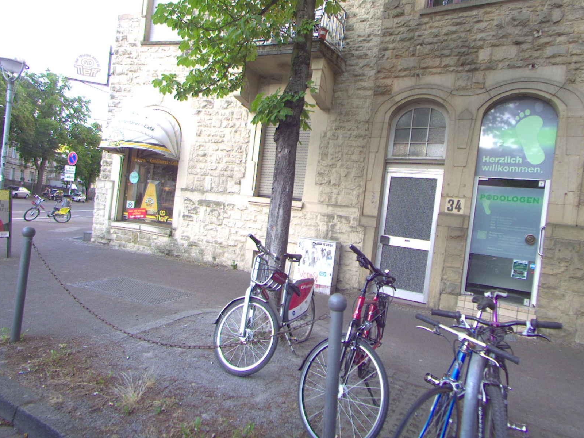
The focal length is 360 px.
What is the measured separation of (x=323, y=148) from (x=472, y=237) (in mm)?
3255

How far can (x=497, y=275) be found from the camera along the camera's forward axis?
24.9 ft

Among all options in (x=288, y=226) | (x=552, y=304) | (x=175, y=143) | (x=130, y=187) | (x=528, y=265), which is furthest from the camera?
(x=130, y=187)

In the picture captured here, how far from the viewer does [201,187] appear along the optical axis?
870 centimetres

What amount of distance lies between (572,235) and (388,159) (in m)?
3.15

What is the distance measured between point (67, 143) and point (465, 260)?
52577 mm

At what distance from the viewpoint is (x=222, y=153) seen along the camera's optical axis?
852 cm

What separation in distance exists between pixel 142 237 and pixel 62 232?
5.11 metres

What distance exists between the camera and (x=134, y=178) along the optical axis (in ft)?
31.6

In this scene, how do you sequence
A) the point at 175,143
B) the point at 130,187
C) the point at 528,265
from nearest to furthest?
the point at 528,265, the point at 175,143, the point at 130,187

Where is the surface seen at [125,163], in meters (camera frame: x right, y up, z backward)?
(-4.35, 1.39, -9.58)

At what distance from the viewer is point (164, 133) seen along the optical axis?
27.6 feet

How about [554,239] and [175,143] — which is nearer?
[554,239]

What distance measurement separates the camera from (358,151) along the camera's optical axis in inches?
279

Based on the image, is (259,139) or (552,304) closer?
(552,304)

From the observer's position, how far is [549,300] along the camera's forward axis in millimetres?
5386

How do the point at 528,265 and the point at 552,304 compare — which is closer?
the point at 552,304

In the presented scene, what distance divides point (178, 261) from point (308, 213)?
11.3ft

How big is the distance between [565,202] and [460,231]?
153 centimetres

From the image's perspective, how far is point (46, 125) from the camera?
148ft

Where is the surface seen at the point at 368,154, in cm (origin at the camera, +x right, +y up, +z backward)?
(148, 121, -700)

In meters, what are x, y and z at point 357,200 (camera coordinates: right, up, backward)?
(1.29, 0.34, -7.06)

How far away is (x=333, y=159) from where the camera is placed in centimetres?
730
